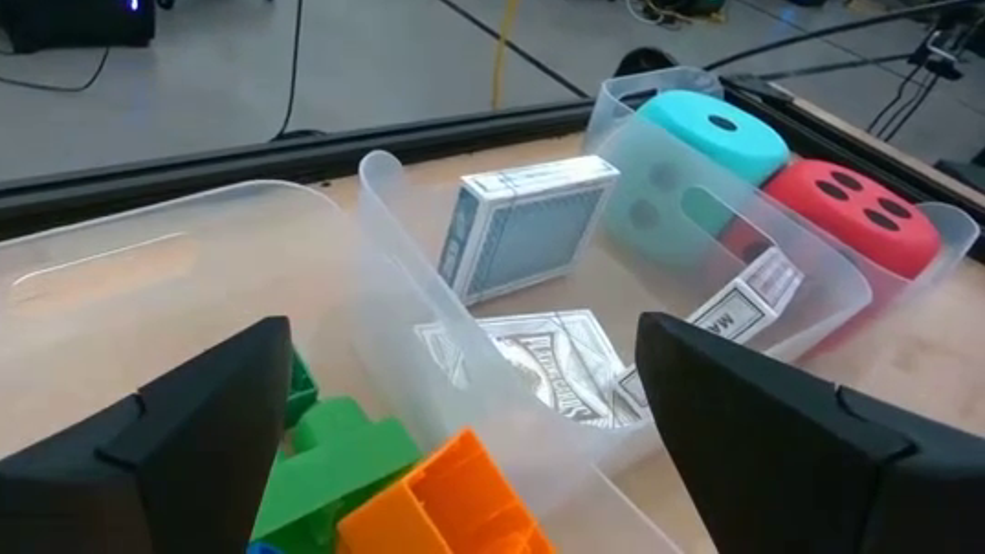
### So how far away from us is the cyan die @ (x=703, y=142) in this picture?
I'd estimate 0.322 metres.

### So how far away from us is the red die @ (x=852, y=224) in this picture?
I'd estimate 0.285 metres.

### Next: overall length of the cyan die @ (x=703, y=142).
Around 0.108 metres long.

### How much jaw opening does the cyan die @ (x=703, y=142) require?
It measures about 0.074 metres.

